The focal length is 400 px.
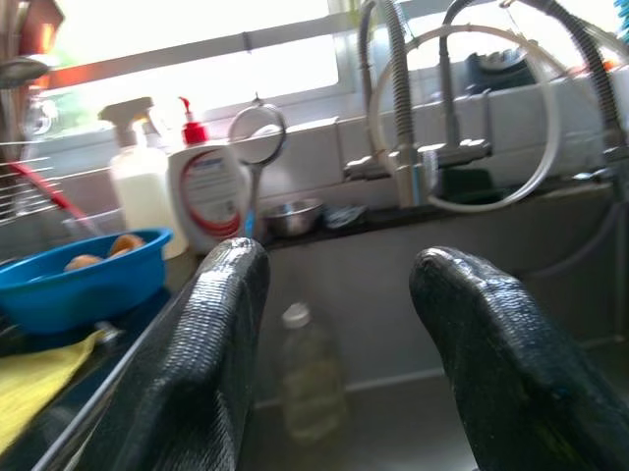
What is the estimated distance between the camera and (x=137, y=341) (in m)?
0.297

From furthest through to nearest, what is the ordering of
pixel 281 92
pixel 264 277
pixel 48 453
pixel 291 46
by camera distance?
pixel 281 92 > pixel 291 46 > pixel 48 453 > pixel 264 277

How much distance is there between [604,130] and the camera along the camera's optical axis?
14.17 inches

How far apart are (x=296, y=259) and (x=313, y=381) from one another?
0.498 feet

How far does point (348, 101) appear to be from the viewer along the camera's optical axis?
612 millimetres

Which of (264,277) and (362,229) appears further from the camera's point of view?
(362,229)

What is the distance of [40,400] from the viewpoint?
23.0 cm

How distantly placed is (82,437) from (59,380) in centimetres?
6.3

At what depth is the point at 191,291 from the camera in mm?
68

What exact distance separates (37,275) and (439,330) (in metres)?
0.444

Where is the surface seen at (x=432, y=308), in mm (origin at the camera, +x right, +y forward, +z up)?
(27, 93, -18)

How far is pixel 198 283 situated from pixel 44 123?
581 mm

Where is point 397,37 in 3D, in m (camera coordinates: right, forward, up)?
(0.062, 0.317, 0.159)

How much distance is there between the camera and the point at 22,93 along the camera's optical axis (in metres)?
0.452

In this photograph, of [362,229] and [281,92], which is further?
[281,92]

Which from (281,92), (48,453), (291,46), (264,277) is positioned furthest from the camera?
(281,92)

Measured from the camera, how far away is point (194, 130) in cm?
48.1

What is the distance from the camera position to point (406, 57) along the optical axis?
0.312m

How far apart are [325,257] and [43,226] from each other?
0.381 meters

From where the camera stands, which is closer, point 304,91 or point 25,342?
point 25,342

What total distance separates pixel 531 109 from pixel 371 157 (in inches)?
9.32

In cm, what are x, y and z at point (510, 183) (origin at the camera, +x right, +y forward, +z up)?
(26.5, 54.6, 6.9)

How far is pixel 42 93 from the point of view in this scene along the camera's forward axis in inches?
19.71
